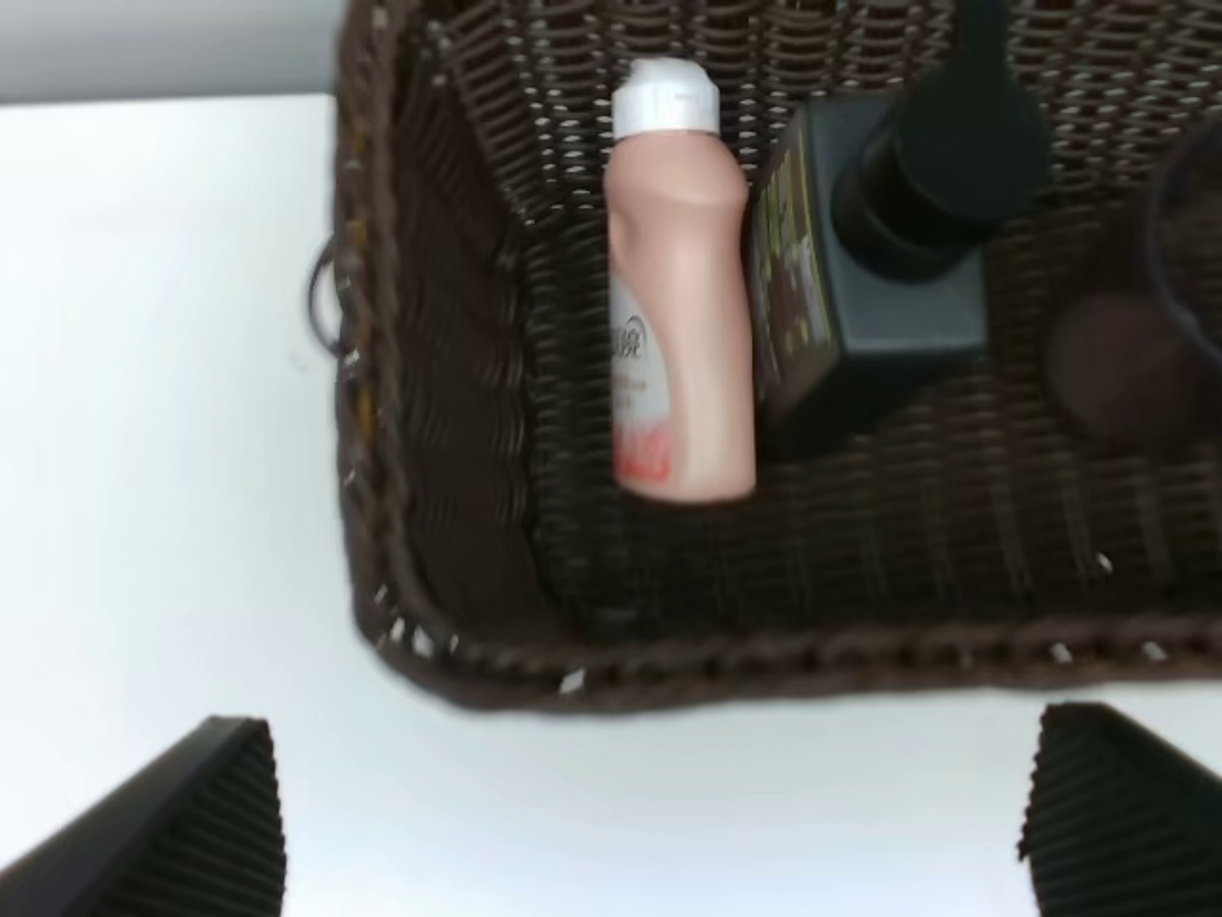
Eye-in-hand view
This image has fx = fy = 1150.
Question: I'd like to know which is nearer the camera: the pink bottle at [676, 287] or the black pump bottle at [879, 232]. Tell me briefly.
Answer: The black pump bottle, I think.

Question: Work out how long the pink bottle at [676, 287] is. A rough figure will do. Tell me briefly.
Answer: Estimated 11 centimeters.

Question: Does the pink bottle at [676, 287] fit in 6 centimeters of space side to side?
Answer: yes

